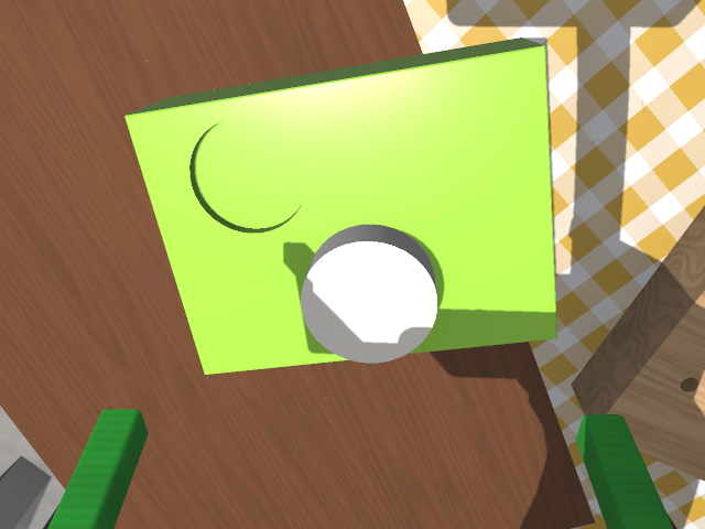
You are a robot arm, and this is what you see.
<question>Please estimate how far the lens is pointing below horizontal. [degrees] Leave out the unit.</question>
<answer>66</answer>
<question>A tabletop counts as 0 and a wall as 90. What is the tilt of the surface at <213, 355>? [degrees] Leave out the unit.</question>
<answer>0</answer>
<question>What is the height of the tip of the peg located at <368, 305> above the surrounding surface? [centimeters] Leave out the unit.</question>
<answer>1.7</answer>
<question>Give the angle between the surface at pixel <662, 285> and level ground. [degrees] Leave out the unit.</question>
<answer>90</answer>
